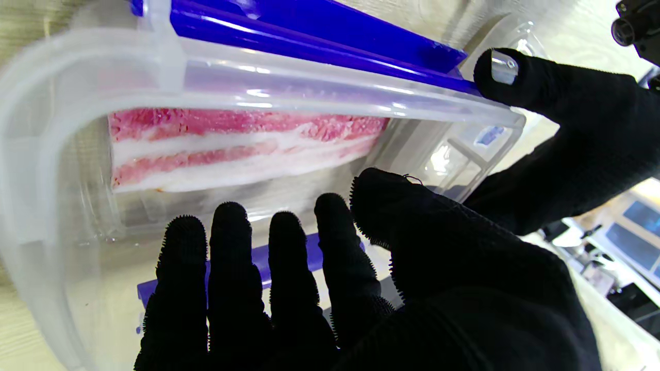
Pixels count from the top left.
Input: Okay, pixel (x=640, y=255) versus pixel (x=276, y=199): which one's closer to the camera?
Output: Pixel (x=276, y=199).
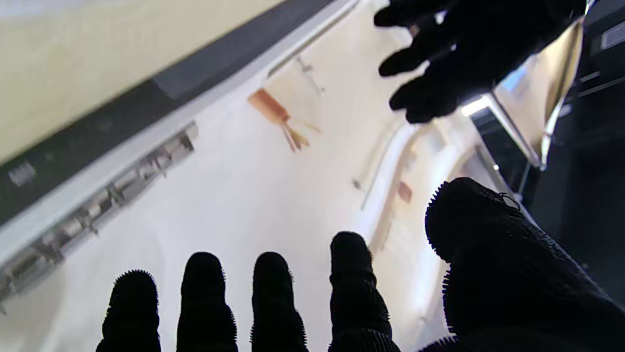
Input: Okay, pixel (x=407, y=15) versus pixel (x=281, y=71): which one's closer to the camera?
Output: Pixel (x=407, y=15).
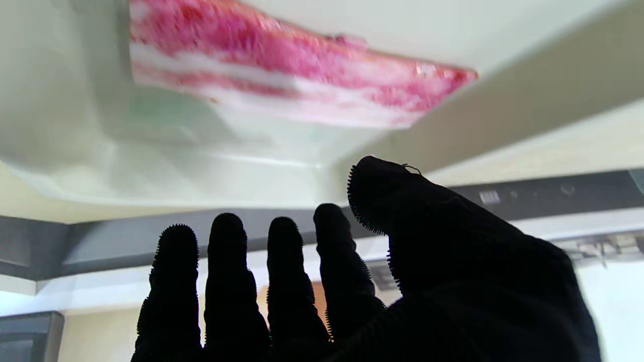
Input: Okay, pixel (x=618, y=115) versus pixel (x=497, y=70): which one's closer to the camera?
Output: Pixel (x=618, y=115).
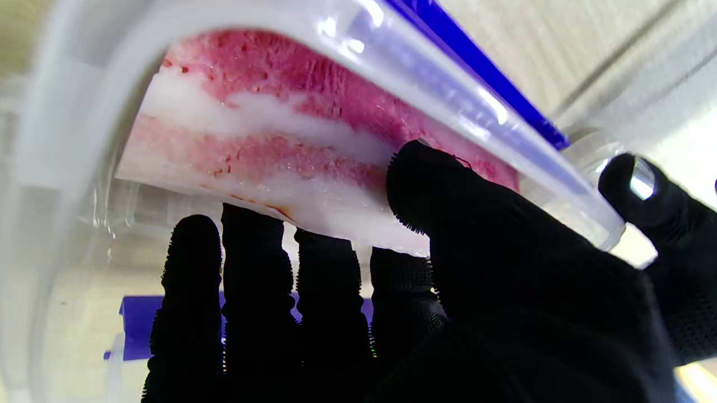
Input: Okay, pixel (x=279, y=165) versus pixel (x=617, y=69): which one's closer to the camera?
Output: Pixel (x=279, y=165).
